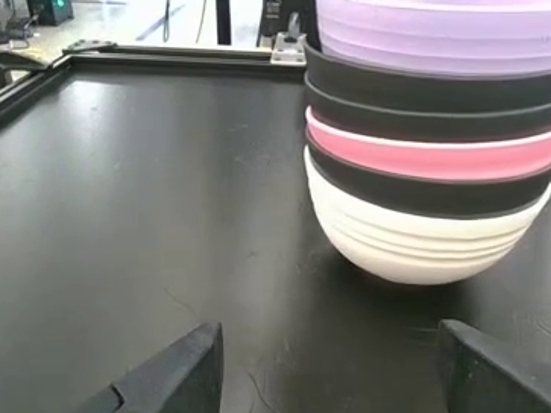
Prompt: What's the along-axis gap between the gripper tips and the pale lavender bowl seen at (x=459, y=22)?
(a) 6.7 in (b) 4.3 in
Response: (b)

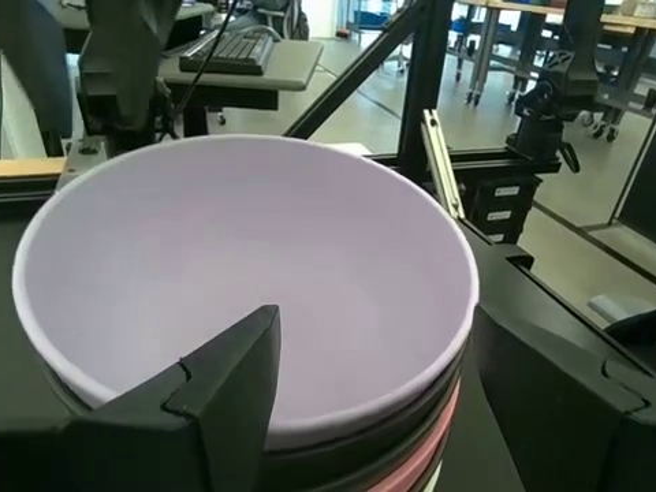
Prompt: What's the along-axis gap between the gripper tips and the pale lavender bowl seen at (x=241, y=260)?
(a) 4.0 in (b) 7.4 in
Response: (a)

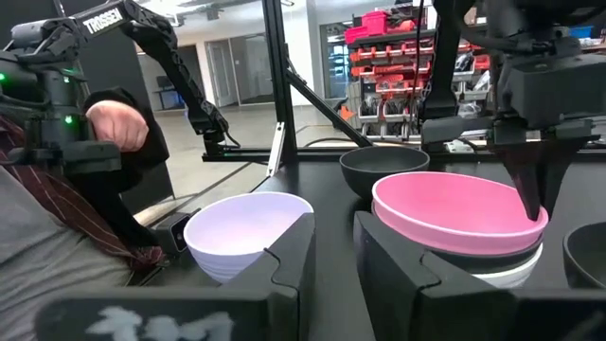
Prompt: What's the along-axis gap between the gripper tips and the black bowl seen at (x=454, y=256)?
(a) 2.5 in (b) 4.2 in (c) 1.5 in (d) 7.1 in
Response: (b)

